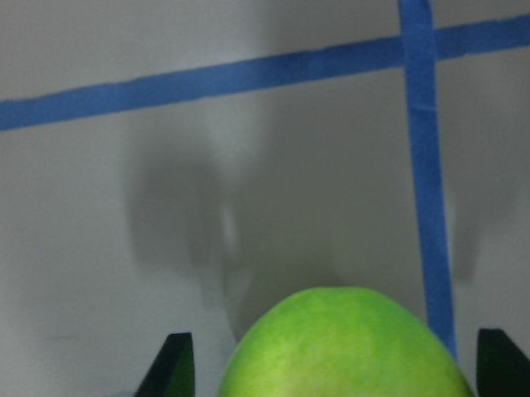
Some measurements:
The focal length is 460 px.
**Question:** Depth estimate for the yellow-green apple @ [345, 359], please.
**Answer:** about 12.8 centimetres

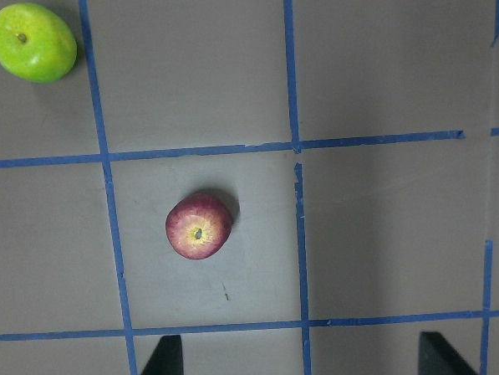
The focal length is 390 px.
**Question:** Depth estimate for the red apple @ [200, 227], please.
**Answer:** about 43.8 centimetres

